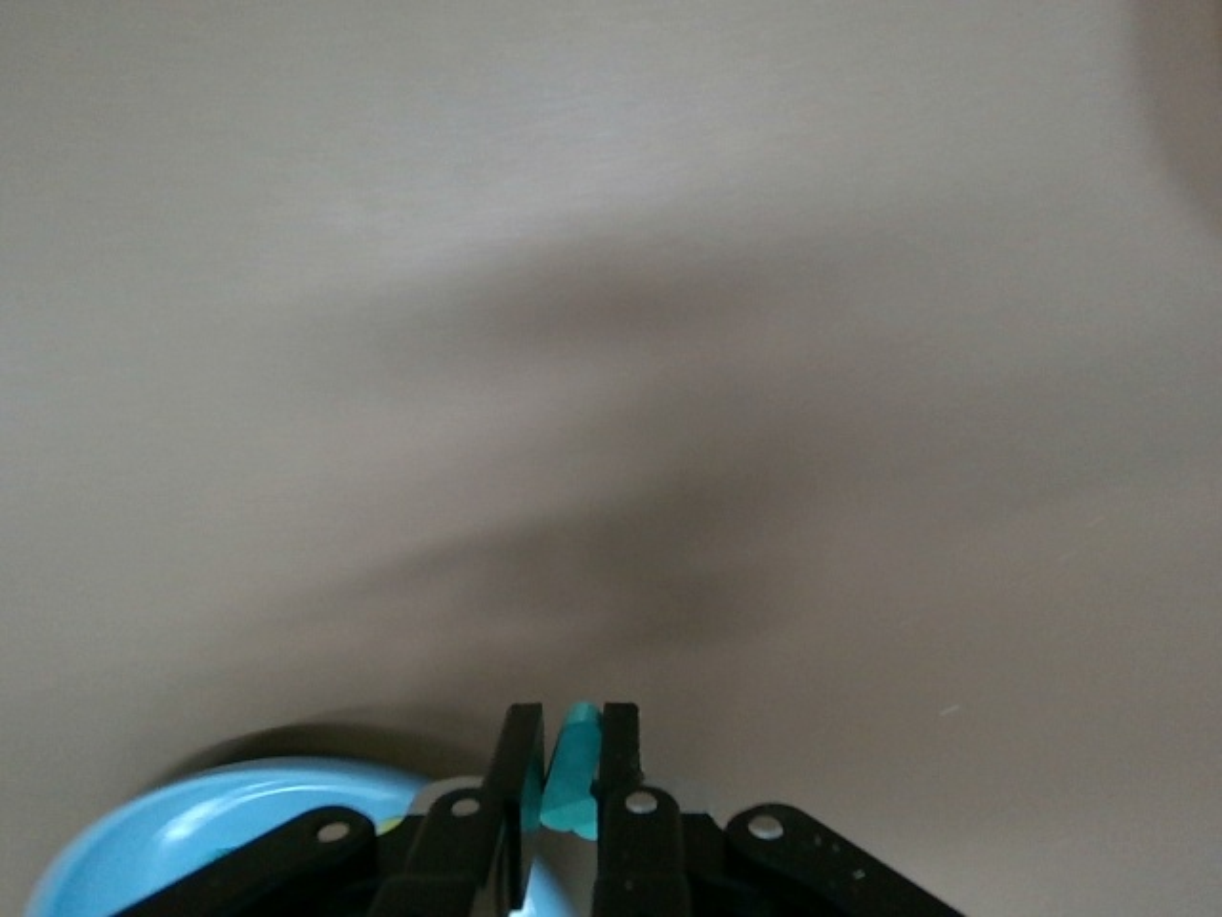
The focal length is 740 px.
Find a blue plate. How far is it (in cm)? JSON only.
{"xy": [176, 830], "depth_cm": 26.8}
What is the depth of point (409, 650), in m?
0.261
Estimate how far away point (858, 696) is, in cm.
27.3
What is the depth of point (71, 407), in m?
0.232
